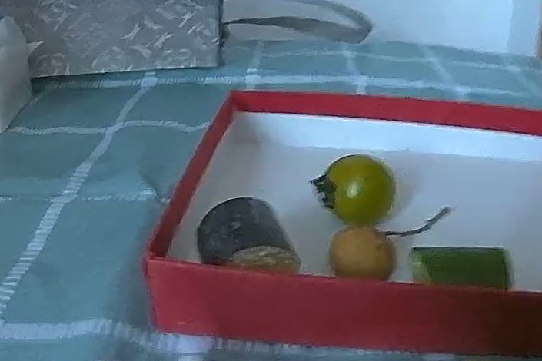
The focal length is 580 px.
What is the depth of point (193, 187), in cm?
26.5
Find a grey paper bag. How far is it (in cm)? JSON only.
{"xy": [94, 2], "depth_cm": 46.0}
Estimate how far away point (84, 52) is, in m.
0.46
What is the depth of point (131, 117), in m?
0.40
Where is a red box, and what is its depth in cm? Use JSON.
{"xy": [487, 315], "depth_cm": 19.2}
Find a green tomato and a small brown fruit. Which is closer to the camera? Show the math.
Green tomato: at (357, 190), depth ≈ 26.0 cm
Small brown fruit: at (361, 253), depth ≈ 21.9 cm
Comparison: 21.9 < 26.0
Closer to the camera: small brown fruit
